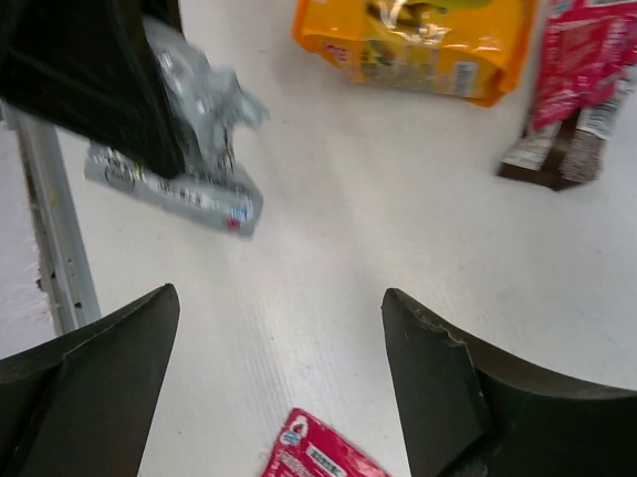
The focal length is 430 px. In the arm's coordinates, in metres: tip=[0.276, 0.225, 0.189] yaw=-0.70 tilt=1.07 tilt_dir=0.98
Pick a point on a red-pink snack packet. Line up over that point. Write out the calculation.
Red-pink snack packet: at (315, 470)
Going straight down, the gripper lands at: (335, 314)
Offset right in the image ≈ -0.014 m
Offset up in the image ≈ -0.108 m
Image right, in the arm's axes = (cos(yaw), sin(yaw)) = (cos(-0.70), sin(-0.70)) = (0.765, -0.644)
Image up, in the arm's axes = (-sin(yaw), cos(yaw)) = (0.644, 0.765)
Move = offset right × image right + offset up × image up = -0.014 × (0.765, -0.644) + (-0.108) × (0.644, 0.765) = (-0.080, -0.074) m
Target = tip + move = (0.276, 0.225) + (-0.080, -0.074) = (0.196, 0.151) m
Length of the move = √((-0.080)² + (-0.074)²) = 0.109 m
Lined up before moving (within 0.02 m)? 0.109 ≥ 0.02, so no
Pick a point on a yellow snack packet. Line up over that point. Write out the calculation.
Yellow snack packet: at (450, 36)
Going straight down, the gripper lands at: (335, 314)
Offset right in the image ≈ 0.078 m
Offset up in the image ≈ 0.160 m
Image right, in the arm's axes = (cos(yaw), sin(yaw)) = (cos(-0.70), sin(-0.70)) = (0.765, -0.644)
Image up, in the arm's axes = (-sin(yaw), cos(yaw)) = (0.644, 0.765)
Move = offset right × image right + offset up × image up = 0.078 × (0.765, -0.644) + 0.160 × (0.644, 0.765) = (0.163, 0.072) m
Target = tip + move = (0.276, 0.225) + (0.163, 0.072) = (0.439, 0.297) m
Length of the move = √(0.163² + 0.072²) = 0.178 m
Lined up before moving (within 0.02 m)? 0.178 ≥ 0.02, so no
